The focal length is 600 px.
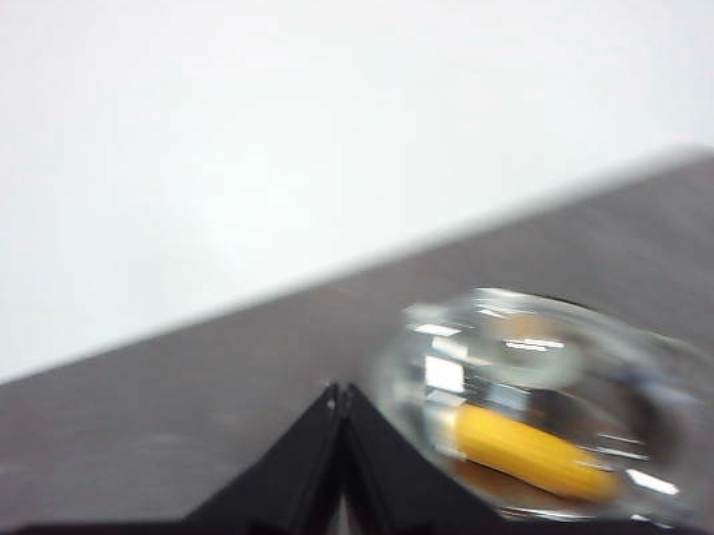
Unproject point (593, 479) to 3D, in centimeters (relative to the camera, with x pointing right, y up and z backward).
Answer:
(17.7, -16.0, -45.9)

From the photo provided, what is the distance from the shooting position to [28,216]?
26.95 inches

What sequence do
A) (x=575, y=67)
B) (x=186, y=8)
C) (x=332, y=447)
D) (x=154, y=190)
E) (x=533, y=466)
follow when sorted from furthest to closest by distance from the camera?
(x=575, y=67) → (x=154, y=190) → (x=186, y=8) → (x=533, y=466) → (x=332, y=447)

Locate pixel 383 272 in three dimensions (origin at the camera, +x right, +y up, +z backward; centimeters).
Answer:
(3.9, -0.8, -87.7)

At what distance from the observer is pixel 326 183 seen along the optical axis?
817mm

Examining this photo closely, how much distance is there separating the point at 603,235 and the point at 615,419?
0.455 meters

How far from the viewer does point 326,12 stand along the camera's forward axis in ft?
2.372

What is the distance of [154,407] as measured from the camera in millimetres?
691

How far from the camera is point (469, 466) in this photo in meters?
0.486

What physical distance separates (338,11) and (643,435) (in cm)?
55.9

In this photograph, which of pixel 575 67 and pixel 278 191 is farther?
pixel 575 67

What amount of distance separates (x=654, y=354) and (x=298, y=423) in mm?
478

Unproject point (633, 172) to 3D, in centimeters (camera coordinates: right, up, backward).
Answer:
(46.2, 15.9, -103.8)

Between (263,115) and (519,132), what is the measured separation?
0.390m

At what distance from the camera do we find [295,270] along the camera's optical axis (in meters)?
0.858

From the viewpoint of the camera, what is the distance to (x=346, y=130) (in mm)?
795

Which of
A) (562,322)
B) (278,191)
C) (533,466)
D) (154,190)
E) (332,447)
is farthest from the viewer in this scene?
(278,191)

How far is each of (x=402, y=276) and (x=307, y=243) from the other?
5.62 inches

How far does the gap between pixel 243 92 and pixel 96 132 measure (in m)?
0.172

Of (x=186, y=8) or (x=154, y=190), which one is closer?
(x=186, y=8)

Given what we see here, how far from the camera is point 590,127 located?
3.134 feet

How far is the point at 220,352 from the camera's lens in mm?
763

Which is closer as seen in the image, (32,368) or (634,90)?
(32,368)
